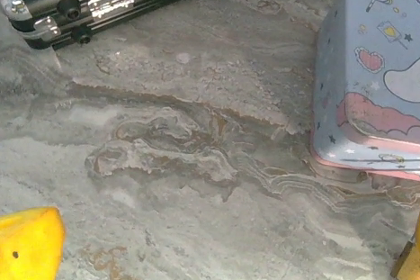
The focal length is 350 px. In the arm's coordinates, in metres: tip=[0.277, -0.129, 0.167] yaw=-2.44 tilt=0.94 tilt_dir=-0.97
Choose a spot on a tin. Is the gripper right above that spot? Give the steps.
Tin: pixel (408, 76)
Where the gripper would land: (203, 256)
Error right in the picture ≈ 0.115 m
Error up in the picture ≈ 0.097 m
Picture right, in the arm's axes = (cos(yaw), sin(yaw)) = (cos(-2.44), sin(-2.44)) = (-0.764, -0.645)
Picture up, in the arm's axes = (-sin(yaw), cos(yaw)) = (0.645, -0.764)
Move = error right · picture right + error up · picture up = 0.115 · (-0.764, -0.645) + 0.097 · (0.645, -0.764) = (-0.025, -0.148) m
Goal = tip + move = (0.277, -0.129) + (-0.025, -0.148) = (0.252, -0.277) m
Length of the move = √((-0.025)² + (-0.148)²) = 0.150 m
Lined up (within 0.02 m)? 0.150 ≥ 0.02, so no
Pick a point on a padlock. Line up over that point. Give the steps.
Padlock: pixel (410, 274)
Where the gripper would land: (203, 256)
Error right in the picture ≈ 0.130 m
Error up in the picture ≈ -0.010 m
Picture right, in the arm's axes = (cos(yaw), sin(yaw)) = (cos(-2.44), sin(-2.44)) = (-0.764, -0.645)
Picture up, in the arm's axes = (-sin(yaw), cos(yaw)) = (0.645, -0.764)
Move = error right · picture right + error up · picture up = 0.130 · (-0.764, -0.645) + (-0.010) · (0.645, -0.764) = (-0.106, -0.076) m
Goal = tip + move = (0.277, -0.129) + (-0.106, -0.076) = (0.171, -0.205) m
Length of the move = √((-0.106)² + (-0.076)²) = 0.130 m
Lined up before the move (within 0.02 m)? 0.130 ≥ 0.02, so no
